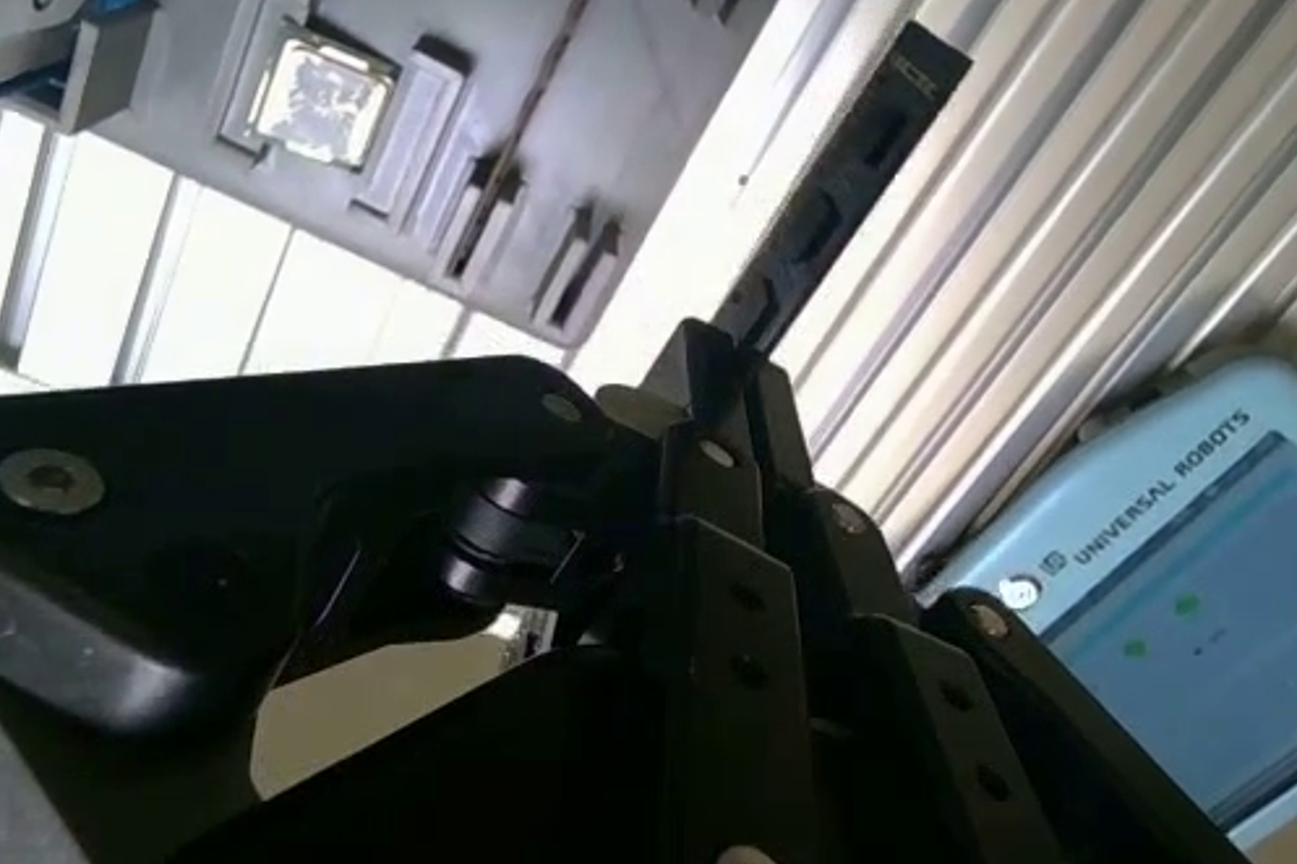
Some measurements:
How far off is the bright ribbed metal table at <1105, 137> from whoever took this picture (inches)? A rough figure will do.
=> Looks like 13 in.
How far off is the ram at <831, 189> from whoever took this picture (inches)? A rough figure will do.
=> Looks like 5 in.
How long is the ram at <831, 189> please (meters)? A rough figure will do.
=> It's about 0.05 m long.
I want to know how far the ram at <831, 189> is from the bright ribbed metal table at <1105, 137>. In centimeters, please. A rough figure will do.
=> ~24 cm
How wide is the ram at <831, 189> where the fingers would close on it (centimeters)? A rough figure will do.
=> Around 1 cm across.
